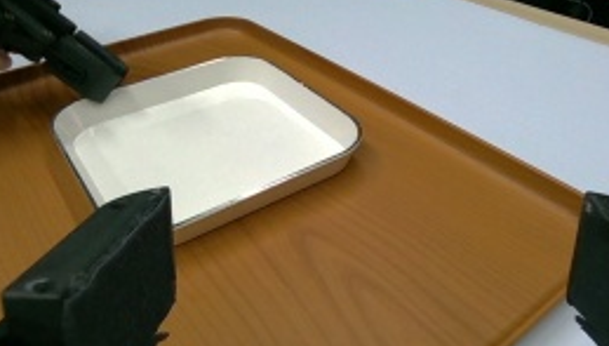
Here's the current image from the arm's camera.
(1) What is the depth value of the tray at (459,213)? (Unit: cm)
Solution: Its depth is about 26.6 centimetres.
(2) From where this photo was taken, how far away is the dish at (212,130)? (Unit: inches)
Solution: About 13.2 inches.
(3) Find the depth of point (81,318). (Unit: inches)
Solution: Looks like 2.5 inches.
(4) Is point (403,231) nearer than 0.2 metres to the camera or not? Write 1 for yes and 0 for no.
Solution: 0
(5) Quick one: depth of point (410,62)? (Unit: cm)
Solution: I'd estimate 42.0 centimetres.
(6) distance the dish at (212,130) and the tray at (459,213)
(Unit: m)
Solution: About 0.165 metres, straight-line.
